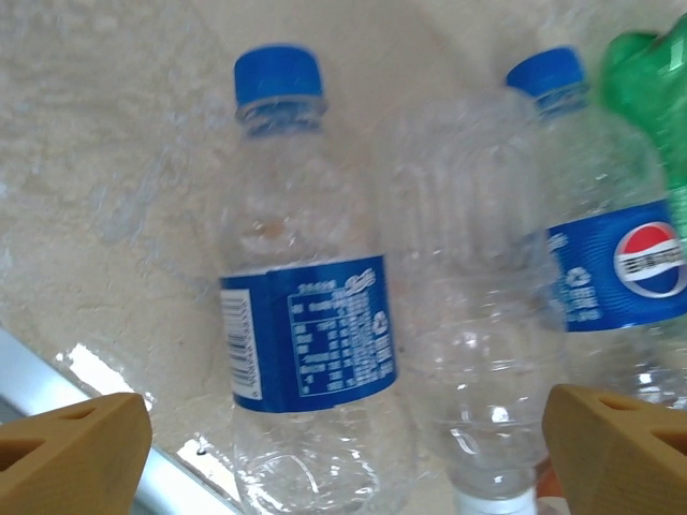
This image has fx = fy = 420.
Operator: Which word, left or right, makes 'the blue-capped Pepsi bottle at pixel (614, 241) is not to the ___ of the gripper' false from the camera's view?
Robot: right
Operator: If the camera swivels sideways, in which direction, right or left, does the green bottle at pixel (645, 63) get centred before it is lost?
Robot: right
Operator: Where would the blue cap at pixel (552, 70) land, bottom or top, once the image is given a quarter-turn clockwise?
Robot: bottom
